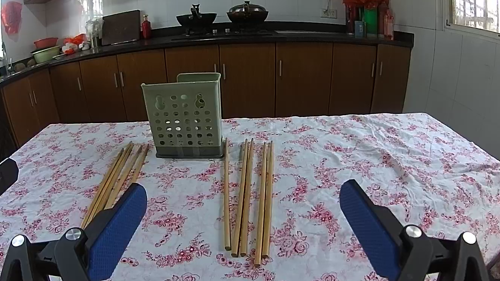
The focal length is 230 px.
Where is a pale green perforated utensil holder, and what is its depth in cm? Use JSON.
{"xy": [185, 117], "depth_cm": 38.9}
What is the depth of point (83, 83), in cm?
153.0
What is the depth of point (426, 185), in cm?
29.4
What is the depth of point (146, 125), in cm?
55.1
